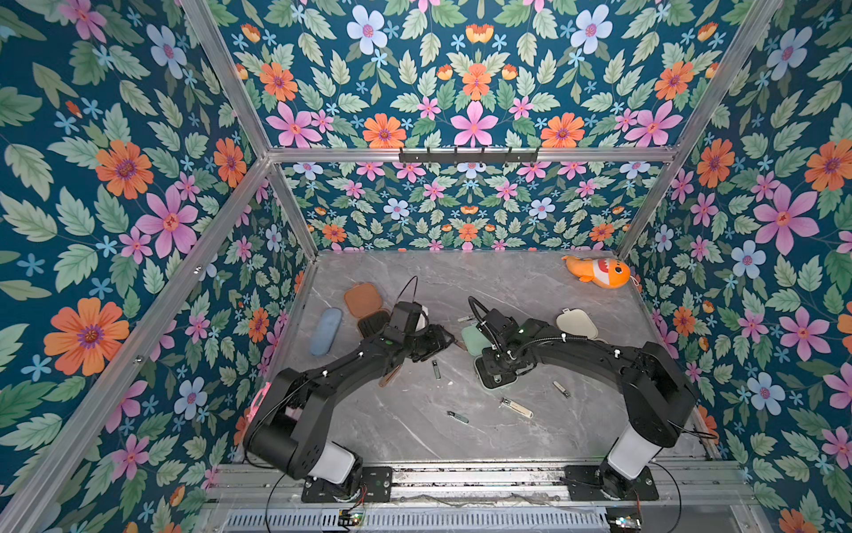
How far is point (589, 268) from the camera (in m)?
1.097
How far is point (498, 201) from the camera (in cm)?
109.9
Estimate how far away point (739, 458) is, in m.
0.781
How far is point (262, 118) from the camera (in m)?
0.880
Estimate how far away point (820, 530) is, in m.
0.609
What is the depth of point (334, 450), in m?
0.580
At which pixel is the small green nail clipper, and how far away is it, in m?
(459, 417), 0.851 m
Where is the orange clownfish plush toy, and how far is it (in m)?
(605, 272), 1.057 m
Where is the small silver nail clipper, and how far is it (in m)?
(562, 389), 0.892 m
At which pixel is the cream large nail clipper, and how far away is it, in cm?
(507, 403), 86.7 cm
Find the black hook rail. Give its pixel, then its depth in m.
(455, 157), 0.940 m
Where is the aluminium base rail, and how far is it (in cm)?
(227, 484), 76.9 cm
